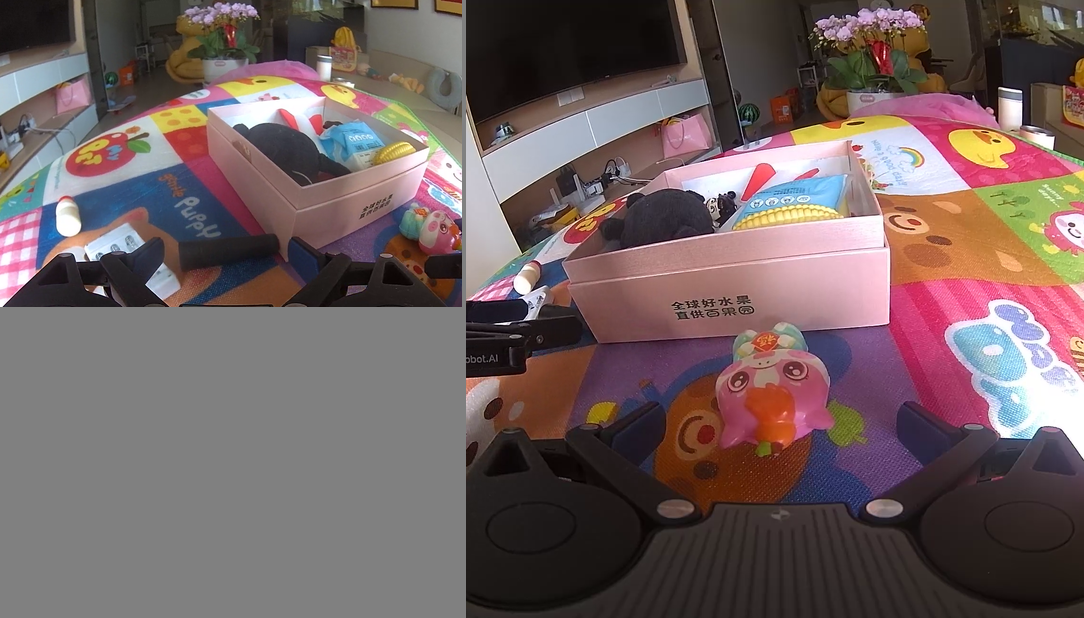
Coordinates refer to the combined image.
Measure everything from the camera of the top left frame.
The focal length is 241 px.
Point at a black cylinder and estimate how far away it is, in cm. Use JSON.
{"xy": [229, 251], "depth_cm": 16.9}
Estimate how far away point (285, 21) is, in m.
1.902
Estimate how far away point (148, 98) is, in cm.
269.8
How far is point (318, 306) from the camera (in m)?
0.061
